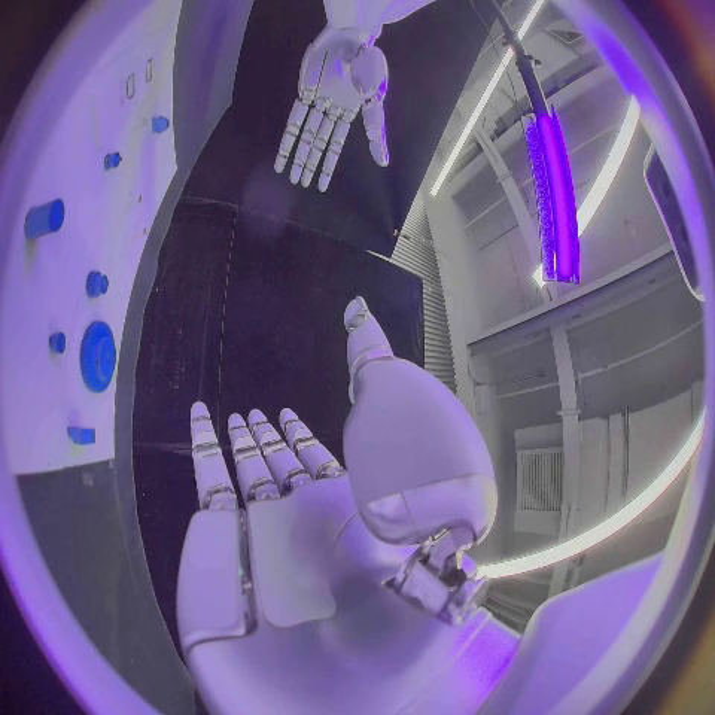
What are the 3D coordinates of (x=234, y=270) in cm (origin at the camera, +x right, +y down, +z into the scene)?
(-46.0, -27.6, 69.3)

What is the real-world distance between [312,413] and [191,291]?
0.635 metres

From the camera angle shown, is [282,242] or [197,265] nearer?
[197,265]

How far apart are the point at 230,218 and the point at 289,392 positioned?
2.129ft

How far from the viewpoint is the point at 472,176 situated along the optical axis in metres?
1.848

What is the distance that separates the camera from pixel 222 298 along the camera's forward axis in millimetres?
674

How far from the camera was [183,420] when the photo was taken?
1.872 ft

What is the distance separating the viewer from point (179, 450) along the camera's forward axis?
544 millimetres

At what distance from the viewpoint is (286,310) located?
31.83 inches

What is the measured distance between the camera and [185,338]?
0.592m

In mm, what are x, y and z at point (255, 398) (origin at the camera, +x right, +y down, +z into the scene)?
(-370, 130, 727)

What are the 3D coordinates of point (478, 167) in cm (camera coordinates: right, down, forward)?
(159.3, -188.0, 175.8)

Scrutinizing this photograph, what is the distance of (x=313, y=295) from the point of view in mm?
876

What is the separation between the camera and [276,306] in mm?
785

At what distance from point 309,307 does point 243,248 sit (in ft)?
1.151

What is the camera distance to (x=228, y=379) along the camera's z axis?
680mm

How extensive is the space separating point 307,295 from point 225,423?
21.49 inches

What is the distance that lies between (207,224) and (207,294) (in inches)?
9.52

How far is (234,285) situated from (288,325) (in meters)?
0.258
